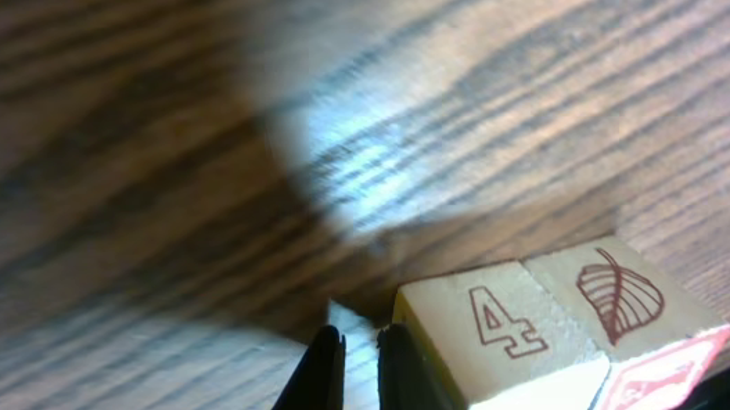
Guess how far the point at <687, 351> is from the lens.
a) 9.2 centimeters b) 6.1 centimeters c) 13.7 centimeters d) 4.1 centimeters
a
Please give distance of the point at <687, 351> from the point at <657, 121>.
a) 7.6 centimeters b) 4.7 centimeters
b
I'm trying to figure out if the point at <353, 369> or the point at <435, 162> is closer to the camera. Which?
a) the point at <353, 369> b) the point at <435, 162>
b
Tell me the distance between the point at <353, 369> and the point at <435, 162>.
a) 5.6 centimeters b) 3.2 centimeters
a
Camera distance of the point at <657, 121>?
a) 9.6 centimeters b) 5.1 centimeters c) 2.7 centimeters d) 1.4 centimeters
a
